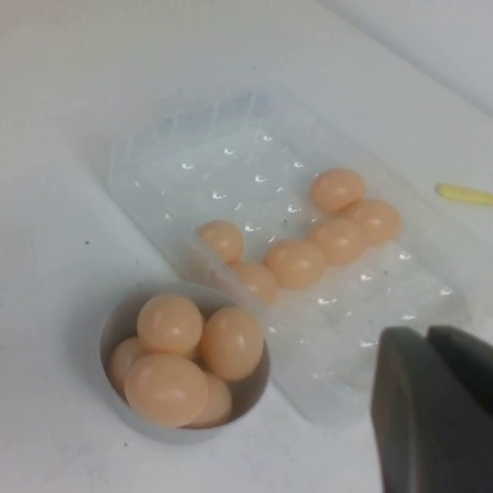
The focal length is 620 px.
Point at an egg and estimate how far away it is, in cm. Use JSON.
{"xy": [166, 387], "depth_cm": 39.1}
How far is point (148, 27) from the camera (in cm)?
78.9
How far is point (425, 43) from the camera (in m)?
0.82
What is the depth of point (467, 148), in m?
0.71
